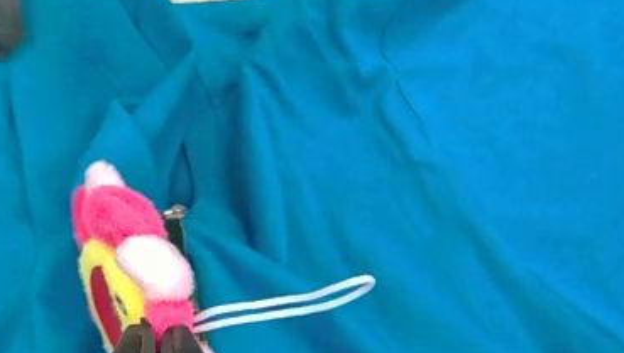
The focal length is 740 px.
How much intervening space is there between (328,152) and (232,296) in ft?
0.196

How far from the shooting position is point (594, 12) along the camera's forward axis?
279mm

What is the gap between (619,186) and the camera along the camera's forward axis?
0.259 m

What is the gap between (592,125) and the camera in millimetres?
266

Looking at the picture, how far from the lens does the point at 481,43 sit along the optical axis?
27.4 centimetres

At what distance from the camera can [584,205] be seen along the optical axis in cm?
25.7

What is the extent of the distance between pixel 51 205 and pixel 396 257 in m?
0.114

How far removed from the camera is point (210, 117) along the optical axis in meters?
0.257

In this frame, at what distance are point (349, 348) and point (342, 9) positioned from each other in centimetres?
11.0

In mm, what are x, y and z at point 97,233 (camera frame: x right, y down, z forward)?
(-48, 13, 158)

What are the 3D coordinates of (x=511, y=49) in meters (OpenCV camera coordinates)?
(0.068, -0.045, 0.274)

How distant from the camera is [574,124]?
10.46 inches

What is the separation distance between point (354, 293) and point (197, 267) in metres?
0.051

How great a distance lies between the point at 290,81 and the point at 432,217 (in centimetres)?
6.7

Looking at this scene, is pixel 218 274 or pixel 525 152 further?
pixel 525 152

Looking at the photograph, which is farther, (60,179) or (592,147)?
(592,147)

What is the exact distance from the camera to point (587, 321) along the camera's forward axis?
0.243 m

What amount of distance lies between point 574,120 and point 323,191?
8.7 centimetres

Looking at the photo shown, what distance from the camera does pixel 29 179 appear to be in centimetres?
23.7

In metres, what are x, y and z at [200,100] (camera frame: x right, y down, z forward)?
(-0.040, -0.027, 0.256)

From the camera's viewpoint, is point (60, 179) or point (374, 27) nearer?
point (60, 179)
